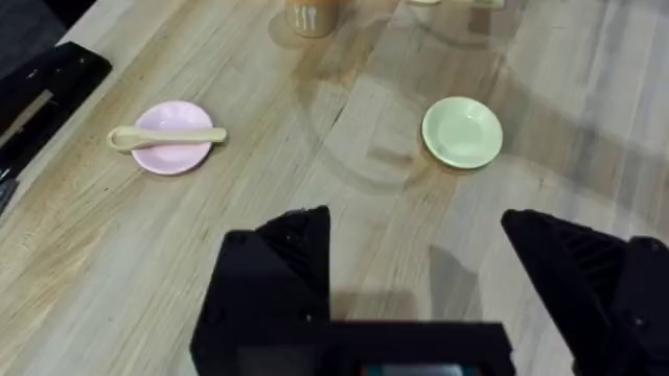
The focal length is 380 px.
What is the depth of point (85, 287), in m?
0.327
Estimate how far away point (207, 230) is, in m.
0.347
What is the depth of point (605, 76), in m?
0.419
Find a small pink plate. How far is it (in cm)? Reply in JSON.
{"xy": [168, 160], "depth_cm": 36.5}
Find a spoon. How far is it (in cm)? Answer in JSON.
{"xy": [129, 139], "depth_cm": 36.1}
